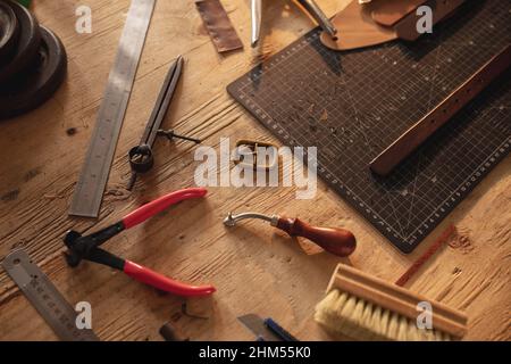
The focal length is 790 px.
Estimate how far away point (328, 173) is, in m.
0.99
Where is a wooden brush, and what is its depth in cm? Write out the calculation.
Pixel: (384, 307)
Opposite edges: (319, 303), (467, 319)
Apparent size = sqrt((467 - 319)^2 + (319 - 303)^2) = 149 px
Actual size: about 16.4 cm
Depth = focal length * actual size / apparent size = 790 * 16.4 / 149 = 87.0 cm
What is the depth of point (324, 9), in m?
1.13
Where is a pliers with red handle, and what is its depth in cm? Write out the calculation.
Pixel: (127, 266)
Opposite edges: (65, 243), (214, 287)
Apparent size = sqrt((214 - 65)^2 + (287 - 243)^2) = 155 px
Actual size: about 17.5 cm
Depth = focal length * actual size / apparent size = 790 * 17.5 / 155 = 89.2 cm
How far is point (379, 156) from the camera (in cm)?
98.6
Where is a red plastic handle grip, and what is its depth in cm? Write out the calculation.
Pixel: (165, 281)
Opposite edges: (124, 269), (212, 292)
Apparent size = sqrt((212 - 124)^2 + (292 - 269)^2) = 91 px
Actual size: about 10.3 cm
Depth = focal length * actual size / apparent size = 790 * 10.3 / 91 = 89.4 cm
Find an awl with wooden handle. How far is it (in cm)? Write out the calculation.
Pixel: (306, 231)
Opposite edges: (229, 213), (355, 245)
Apparent size = sqrt((355 - 229)^2 + (245 - 213)^2) = 130 px
Actual size: about 15.2 cm
Depth = focal length * actual size / apparent size = 790 * 15.2 / 130 = 92.4 cm
